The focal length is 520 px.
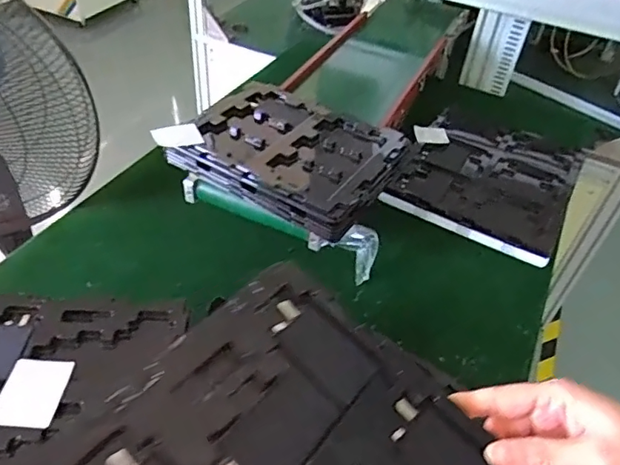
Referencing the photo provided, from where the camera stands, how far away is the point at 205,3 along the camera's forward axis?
59.22 inches

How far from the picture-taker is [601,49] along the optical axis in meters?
2.02

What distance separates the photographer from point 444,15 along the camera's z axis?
1502mm

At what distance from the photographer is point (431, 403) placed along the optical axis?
1.025 feet

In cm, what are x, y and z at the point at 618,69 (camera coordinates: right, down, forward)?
(118.7, -62.9, 201.2)

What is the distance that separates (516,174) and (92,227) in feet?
2.55

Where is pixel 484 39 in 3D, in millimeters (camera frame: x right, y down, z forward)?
(449, -498, 1348)

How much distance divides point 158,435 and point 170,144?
0.53 metres

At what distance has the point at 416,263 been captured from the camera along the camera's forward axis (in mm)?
861

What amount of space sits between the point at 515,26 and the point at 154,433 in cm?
136.9

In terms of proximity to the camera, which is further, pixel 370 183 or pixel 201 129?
pixel 201 129

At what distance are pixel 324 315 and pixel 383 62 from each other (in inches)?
42.29

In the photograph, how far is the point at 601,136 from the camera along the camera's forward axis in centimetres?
151.9

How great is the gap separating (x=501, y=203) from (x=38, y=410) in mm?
782

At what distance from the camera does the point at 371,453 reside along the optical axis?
286 millimetres

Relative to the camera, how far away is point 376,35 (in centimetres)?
176.9

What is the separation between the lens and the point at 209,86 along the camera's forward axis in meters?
1.67

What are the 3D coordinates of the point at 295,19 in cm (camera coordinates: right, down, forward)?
(-4.7, -70.8, 173.8)

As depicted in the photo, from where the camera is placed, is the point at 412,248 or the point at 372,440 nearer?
the point at 372,440

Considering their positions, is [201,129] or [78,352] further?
[201,129]

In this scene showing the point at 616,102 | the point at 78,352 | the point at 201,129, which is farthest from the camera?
the point at 616,102

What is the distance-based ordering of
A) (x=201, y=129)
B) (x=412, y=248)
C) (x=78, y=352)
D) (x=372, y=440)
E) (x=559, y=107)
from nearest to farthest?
(x=372, y=440) → (x=78, y=352) → (x=201, y=129) → (x=412, y=248) → (x=559, y=107)

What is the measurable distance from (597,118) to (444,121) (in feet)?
2.35
